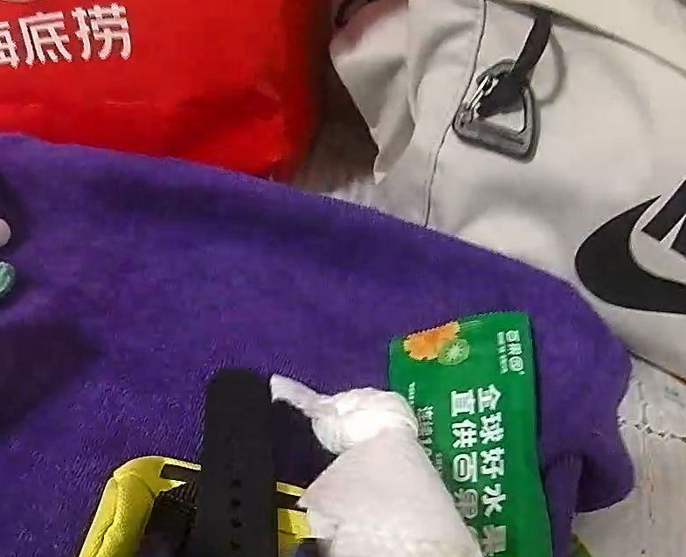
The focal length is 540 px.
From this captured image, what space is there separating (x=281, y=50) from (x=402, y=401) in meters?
0.154

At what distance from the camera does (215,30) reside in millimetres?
207

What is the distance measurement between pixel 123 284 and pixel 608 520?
0.710 feet

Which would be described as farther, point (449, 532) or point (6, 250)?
point (6, 250)

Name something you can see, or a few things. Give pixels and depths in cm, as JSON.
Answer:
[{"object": "purple towel", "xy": [129, 294], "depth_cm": 21.1}, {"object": "beige Nike bag", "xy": [636, 170], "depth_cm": 18.4}, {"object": "crumpled white tissue", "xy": [380, 495], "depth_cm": 12.1}, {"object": "green sachet", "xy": [489, 485], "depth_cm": 14.8}, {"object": "black strap", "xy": [239, 521], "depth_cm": 12.2}]

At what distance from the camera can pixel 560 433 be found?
15.6 cm

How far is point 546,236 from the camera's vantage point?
20.5 centimetres

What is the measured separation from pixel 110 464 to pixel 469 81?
0.647 ft

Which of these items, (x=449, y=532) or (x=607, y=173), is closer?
(x=449, y=532)

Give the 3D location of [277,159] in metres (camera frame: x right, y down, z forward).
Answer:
(-0.029, -0.058, 0.257)

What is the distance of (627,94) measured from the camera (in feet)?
0.587

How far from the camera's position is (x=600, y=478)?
0.492 feet

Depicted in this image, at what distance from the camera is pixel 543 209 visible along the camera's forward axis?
20.2 cm

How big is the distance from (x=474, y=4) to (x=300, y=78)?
8.9cm

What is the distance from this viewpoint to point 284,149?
255mm

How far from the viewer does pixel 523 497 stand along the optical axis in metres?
0.141

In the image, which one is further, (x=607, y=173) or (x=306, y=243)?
(x=306, y=243)

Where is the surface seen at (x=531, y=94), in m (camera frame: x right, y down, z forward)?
(0.075, -0.074, 0.194)
